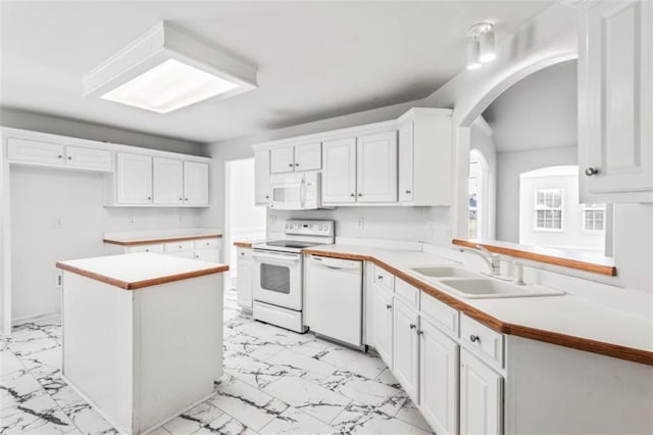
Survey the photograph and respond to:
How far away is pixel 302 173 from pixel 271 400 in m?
2.36

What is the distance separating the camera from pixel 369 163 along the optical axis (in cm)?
325

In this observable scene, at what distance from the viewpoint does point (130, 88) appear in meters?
2.45

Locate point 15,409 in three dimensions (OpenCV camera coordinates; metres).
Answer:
(-2.01, 1.24, 2.09)

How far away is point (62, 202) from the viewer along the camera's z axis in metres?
3.96

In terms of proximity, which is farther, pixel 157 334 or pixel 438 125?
pixel 438 125

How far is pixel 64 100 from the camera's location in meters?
3.31

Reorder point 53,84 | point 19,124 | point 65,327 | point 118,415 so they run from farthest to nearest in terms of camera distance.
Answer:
1. point 19,124
2. point 53,84
3. point 65,327
4. point 118,415

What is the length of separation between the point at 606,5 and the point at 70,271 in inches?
126

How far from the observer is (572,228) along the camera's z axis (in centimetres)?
594

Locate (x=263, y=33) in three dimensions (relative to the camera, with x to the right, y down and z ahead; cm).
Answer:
(-40, -116, 204)

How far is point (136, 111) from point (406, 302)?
11.7 ft

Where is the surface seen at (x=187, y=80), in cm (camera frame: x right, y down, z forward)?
(-102, -101, 238)

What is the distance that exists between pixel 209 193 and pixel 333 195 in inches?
106

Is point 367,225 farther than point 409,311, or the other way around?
point 367,225

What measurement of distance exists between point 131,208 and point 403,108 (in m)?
3.95

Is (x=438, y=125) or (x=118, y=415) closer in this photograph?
(x=118, y=415)

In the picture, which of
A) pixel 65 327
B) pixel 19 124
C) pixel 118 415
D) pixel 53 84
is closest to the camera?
pixel 118 415

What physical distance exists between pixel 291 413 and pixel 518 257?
172 centimetres

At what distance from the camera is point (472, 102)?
8.11 ft

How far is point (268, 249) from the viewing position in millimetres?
3637

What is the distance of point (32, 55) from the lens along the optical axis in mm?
2322

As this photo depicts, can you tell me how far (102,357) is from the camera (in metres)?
2.04
